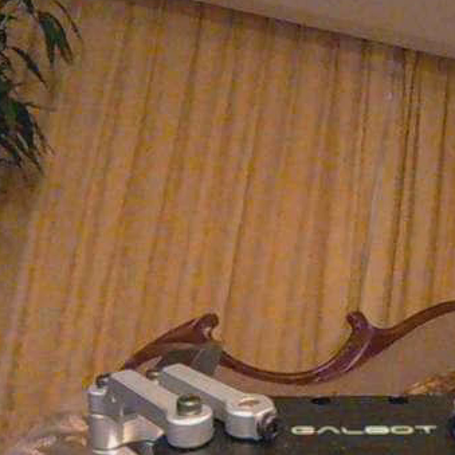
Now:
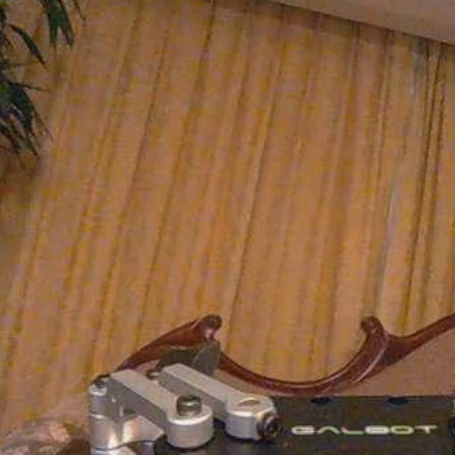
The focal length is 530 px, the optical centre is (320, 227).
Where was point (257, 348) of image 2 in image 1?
[250, 343]
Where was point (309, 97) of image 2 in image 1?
[293, 105]
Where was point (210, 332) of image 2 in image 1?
[207, 330]
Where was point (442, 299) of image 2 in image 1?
[421, 293]
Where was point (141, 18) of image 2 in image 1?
[131, 32]
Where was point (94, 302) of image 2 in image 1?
[95, 304]
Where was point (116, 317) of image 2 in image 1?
[116, 318]
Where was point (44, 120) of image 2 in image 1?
[45, 134]
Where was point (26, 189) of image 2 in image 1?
[26, 199]
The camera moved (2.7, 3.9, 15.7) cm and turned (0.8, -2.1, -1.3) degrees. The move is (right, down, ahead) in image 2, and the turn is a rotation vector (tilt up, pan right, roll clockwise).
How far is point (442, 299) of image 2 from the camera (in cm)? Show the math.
Match in image 1: (421, 293)
Lens distortion: small
Without the rotation = (421, 293) rotated by (-0.8, 2.1, 1.3) degrees = (440, 304)
Disparity in y = 304 - 299 = 5 px, too small to triangulate
Depth by eye ≈ 248.3 cm
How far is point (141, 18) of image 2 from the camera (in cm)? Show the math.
Match in image 1: (131, 32)
Lens distortion: small
Without the rotation = (131, 32) rotated by (-0.8, 2.1, 1.3) degrees = (158, 39)
Disparity in y = 39 - 18 = 21 px
Pixels from centre = 39 - 227 = -188 px
Depth = (focal length * move down - pixels from centre * move ahead) / disparity = (530 * 3.9 - (-188) * 15.7) / 21 = (2067 - (-2951.6)) / 21 = 5018.6 / 21 = 239.0 cm
